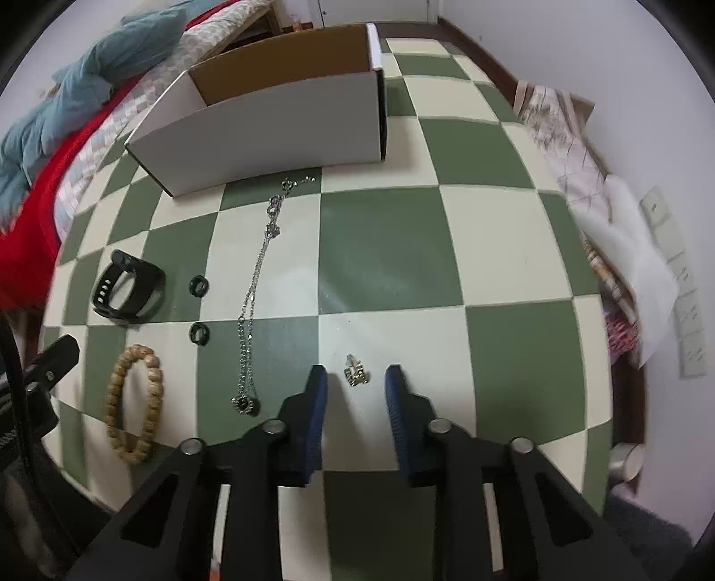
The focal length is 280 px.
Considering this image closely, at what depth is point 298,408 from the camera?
90mm

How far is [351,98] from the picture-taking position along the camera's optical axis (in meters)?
0.119

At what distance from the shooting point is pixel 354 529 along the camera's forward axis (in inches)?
4.18

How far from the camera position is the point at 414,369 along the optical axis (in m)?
0.129

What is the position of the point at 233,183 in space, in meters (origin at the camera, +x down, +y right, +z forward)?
(-0.090, -0.091, 0.178)

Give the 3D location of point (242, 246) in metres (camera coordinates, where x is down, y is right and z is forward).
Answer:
(-0.035, -0.070, 0.159)

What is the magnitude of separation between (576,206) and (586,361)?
475mm

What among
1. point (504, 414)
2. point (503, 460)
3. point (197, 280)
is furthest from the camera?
point (197, 280)

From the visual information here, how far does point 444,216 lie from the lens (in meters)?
0.152

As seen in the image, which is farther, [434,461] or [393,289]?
[393,289]

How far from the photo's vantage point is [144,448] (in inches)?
4.73

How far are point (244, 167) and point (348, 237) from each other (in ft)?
0.313

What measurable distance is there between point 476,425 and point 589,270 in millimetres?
127

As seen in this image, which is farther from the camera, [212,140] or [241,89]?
[241,89]

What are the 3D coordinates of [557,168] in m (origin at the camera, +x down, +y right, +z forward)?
(-0.282, 0.422, 0.407)

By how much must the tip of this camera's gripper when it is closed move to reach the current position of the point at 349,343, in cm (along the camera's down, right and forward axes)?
(-1.7, -0.4, 0.7)

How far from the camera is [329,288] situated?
145 millimetres

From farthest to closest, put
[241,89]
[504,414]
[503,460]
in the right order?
[241,89], [504,414], [503,460]

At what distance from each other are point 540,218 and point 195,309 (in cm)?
23.0

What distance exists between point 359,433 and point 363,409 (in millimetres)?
12

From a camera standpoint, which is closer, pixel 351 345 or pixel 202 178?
pixel 351 345

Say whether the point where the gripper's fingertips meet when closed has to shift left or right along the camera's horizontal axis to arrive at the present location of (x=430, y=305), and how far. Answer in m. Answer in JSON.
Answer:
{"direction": "right", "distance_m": 0.037}

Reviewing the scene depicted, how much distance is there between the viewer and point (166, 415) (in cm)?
13.2

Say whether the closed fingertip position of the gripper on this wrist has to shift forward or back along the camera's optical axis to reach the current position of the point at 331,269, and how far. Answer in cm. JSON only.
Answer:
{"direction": "forward", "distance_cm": 1.9}

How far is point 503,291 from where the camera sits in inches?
5.33

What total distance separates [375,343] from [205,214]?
151 mm

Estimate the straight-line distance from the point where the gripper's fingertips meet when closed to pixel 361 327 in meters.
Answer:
0.026
